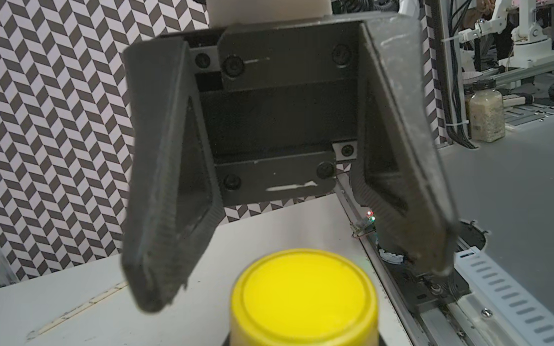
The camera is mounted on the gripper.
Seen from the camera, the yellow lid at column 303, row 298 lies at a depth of 0.074 m.
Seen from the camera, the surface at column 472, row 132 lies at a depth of 0.649 m.
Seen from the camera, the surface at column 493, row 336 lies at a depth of 0.308 m.
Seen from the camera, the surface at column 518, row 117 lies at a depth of 0.718 m.
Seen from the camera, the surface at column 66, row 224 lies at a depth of 0.710 m.
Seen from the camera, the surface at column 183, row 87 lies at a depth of 0.103 m.
